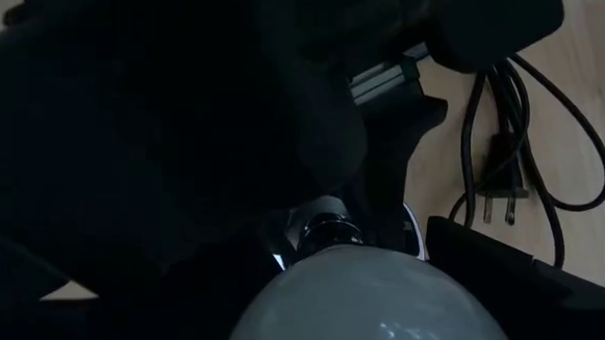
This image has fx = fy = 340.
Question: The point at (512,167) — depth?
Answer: The point at (512,167) sits about 19 cm away.

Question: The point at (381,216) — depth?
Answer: The point at (381,216) sits about 12 cm away.

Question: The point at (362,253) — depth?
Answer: The point at (362,253) sits about 7 cm away.

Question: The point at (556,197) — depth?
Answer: The point at (556,197) sits about 20 cm away.

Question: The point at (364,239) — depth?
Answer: The point at (364,239) sits about 13 cm away.

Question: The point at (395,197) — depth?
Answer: The point at (395,197) sits about 12 cm away.

